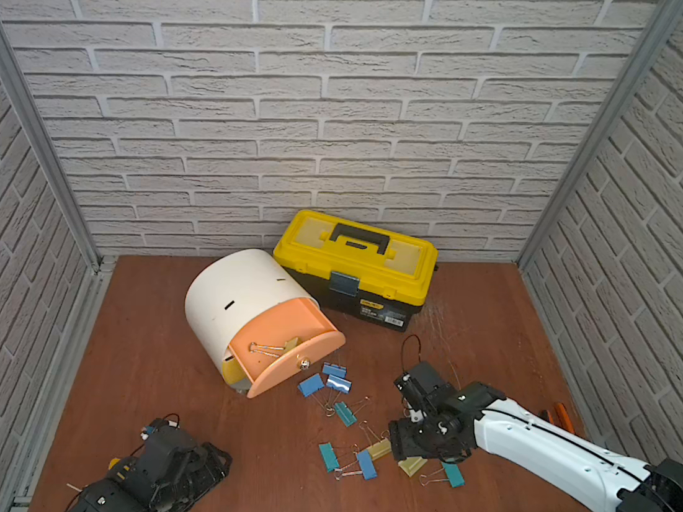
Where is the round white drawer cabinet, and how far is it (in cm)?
(231, 287), 89.6 cm
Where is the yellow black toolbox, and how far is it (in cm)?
(382, 278), 97.8 cm
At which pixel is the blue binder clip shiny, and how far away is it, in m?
(340, 384), 0.979 m
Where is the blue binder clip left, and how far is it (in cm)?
(314, 383), 98.6 cm
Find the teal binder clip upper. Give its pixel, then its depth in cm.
(345, 413), 94.0 cm
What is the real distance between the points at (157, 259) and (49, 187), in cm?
31.6
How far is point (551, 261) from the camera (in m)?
1.16
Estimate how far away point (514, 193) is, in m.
1.11
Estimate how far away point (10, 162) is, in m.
0.89
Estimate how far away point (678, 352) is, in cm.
77.2
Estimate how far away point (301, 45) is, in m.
0.84
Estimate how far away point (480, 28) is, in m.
0.82
